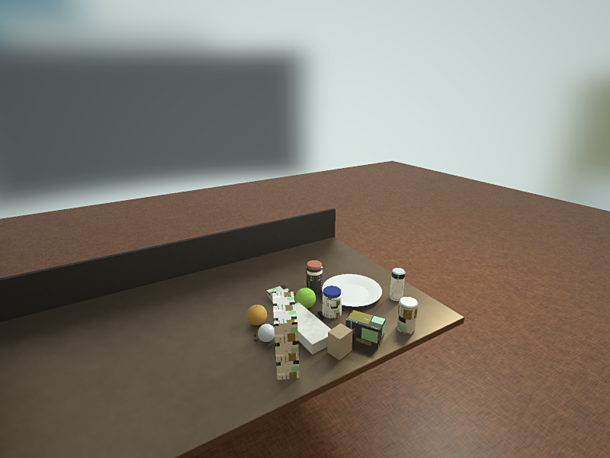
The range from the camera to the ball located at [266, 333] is 118 centimeters.
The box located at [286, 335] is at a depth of 99 centimeters.
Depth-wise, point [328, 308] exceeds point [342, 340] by 20 centimeters.
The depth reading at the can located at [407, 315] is 120 centimeters.
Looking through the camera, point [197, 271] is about 168 centimeters away.
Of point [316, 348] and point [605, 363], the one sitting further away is point [605, 363].
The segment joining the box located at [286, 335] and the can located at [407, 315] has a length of 46 centimeters.
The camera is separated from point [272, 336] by 119 centimeters.
